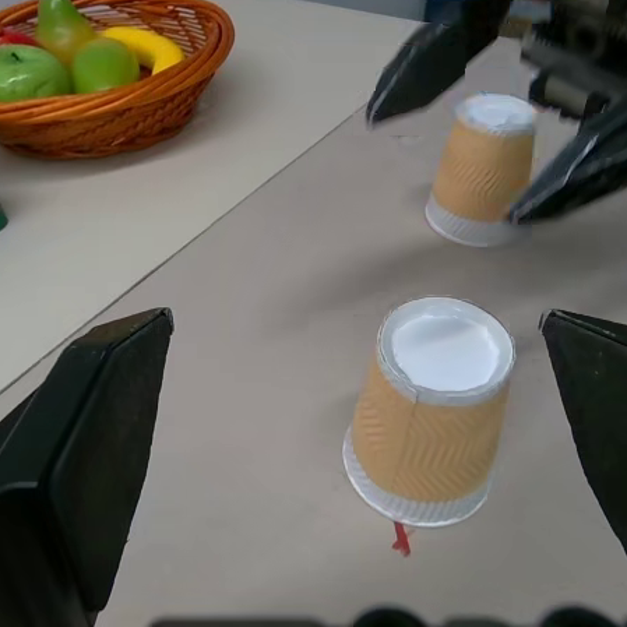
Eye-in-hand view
What's the actual width across the cup located at column 425, row 432? Use meters.
0.055 m wide.
How far is the cup located at column 425, row 432 from where the picture was taken? Use meters.
The depth is 0.204 m.
Determine the length of the cup located at column 425, row 432. Use meters.
Roughly 0.100 m.
